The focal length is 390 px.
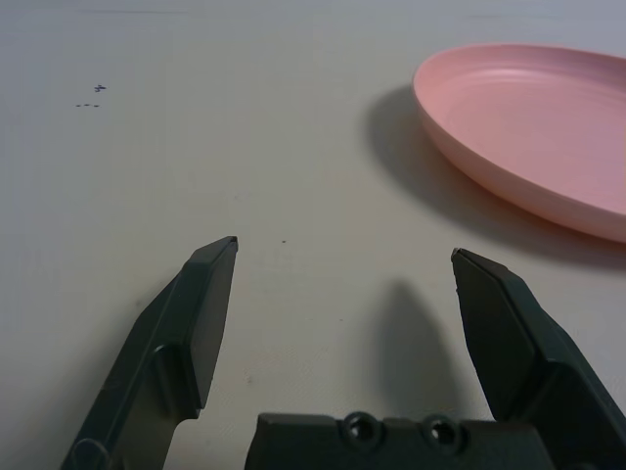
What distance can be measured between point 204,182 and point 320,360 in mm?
105

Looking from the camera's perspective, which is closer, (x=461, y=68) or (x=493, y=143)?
(x=493, y=143)

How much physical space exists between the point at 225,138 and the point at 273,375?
140 millimetres

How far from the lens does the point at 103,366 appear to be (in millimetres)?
124

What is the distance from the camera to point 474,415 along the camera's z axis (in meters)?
0.117

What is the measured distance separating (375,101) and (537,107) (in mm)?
102

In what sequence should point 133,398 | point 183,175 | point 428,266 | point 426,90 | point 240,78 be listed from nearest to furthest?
1. point 133,398
2. point 428,266
3. point 183,175
4. point 426,90
5. point 240,78

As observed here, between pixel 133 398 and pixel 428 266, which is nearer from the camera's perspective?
pixel 133 398

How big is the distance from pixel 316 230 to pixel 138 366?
102 millimetres

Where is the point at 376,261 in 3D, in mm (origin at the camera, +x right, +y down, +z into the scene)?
(26, 10, 156)

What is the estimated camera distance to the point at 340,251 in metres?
0.158

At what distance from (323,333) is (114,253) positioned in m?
0.090

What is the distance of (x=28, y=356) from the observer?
0.123 metres

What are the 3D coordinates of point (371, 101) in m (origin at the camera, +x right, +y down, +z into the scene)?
(0.037, -0.086, 0.243)

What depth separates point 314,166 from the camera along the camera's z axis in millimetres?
194

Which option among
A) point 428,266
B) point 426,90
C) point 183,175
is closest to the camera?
point 428,266

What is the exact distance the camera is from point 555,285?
0.496ft

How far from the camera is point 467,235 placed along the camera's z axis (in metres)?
0.168

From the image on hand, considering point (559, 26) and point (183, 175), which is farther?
point (559, 26)

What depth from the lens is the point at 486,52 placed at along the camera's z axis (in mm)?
255

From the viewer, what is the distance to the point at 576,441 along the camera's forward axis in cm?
7.4

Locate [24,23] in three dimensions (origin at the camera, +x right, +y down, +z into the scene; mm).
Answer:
(-262, -195, 350)

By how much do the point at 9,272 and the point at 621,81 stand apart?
0.346m
